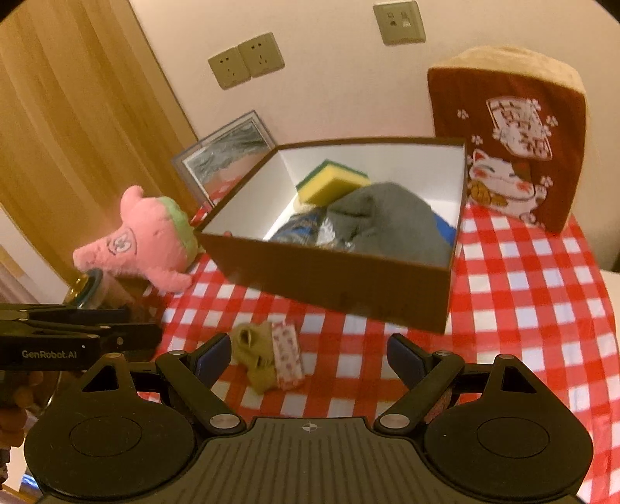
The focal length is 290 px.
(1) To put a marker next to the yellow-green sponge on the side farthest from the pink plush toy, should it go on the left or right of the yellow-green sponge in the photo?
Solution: right
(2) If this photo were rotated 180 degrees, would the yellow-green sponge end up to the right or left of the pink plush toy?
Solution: left
